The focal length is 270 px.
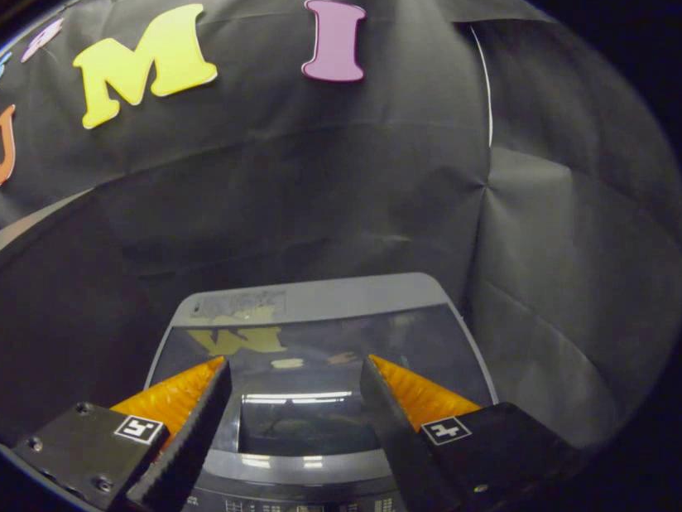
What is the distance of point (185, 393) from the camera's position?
0.092 metres

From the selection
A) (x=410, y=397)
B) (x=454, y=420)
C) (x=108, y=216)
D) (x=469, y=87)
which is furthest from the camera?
(x=108, y=216)

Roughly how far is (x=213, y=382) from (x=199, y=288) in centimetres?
77.8

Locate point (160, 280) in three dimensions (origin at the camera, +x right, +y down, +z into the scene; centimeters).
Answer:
(-57.5, 9.1, 71.5)

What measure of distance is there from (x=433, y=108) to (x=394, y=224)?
373 mm

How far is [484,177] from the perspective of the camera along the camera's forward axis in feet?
1.779

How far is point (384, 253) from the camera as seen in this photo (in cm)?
78.7

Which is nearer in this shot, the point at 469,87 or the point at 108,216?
the point at 469,87

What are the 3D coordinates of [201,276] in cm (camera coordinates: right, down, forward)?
(-43.0, 7.3, 74.6)

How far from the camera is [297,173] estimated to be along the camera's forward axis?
61.9 centimetres

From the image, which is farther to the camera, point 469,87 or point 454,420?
point 469,87

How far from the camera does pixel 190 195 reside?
0.569 metres

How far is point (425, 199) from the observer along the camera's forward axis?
0.641 metres

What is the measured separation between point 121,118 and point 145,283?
23.99 inches

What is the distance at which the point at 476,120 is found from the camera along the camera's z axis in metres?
0.472

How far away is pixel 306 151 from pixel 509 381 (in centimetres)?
81.2

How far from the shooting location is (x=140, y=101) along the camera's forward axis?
0.360 metres

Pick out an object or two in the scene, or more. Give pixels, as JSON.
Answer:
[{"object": "washing machine", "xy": [312, 305]}]
